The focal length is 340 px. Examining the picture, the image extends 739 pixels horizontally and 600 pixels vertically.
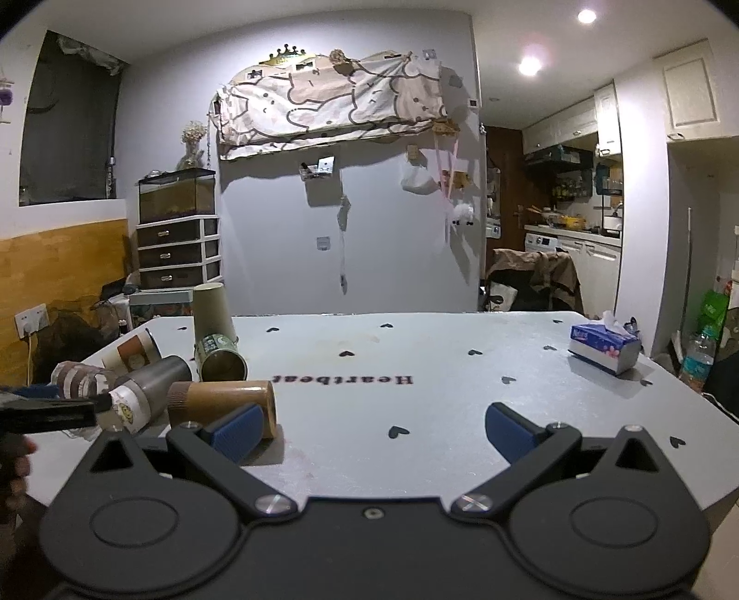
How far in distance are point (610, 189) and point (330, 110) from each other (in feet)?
6.254

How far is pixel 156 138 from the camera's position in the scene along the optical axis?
1245mm

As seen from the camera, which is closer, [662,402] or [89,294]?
[662,402]

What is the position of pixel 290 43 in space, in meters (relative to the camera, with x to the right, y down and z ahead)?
(-0.386, -1.238, 1.129)

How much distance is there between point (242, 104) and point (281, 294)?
2.910 ft

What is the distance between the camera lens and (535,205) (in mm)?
3293

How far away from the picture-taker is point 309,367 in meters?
0.577

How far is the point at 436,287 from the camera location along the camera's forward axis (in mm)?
1462

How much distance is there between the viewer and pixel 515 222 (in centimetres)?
336.1

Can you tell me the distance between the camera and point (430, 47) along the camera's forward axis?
3.736 feet

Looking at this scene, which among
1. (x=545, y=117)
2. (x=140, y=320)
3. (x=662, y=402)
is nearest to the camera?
(x=662, y=402)

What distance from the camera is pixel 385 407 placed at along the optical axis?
0.453m

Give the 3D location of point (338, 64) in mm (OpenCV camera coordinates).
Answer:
(-164, -1081, 1149)

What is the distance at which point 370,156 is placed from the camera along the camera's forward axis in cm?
130.3

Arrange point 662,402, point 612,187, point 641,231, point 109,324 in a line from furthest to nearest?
point 612,187
point 641,231
point 109,324
point 662,402

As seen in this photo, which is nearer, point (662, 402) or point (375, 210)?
point (662, 402)

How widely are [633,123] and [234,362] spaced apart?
2276 mm

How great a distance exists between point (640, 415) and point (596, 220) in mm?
2853

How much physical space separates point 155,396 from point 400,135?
128.6cm

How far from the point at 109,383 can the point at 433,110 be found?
1.376 metres

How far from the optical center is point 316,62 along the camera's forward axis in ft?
3.791

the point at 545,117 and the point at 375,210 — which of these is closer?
the point at 375,210

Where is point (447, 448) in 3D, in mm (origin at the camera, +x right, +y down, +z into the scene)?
(79, 144, 365)
